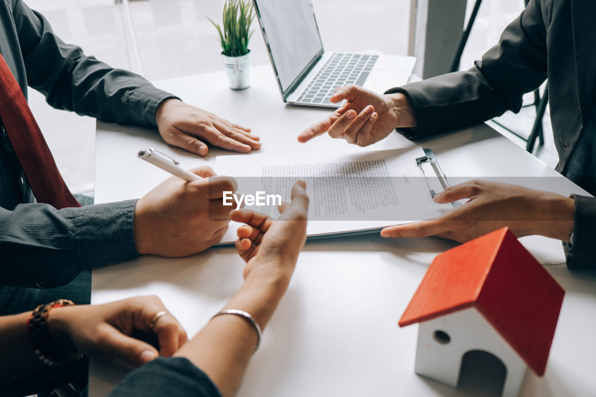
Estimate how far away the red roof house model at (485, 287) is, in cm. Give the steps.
Edges: (425, 273), (558, 320)
True size ≈ 13.5 cm
Size in pixels = √((558 − 425)² + (320 − 273)²) = 141 px
Focal length ≈ 410 px
Distance from the camera = focal length × true size ÷ size in pixels = 410 × 13.5 ÷ 141 = 39.3 cm
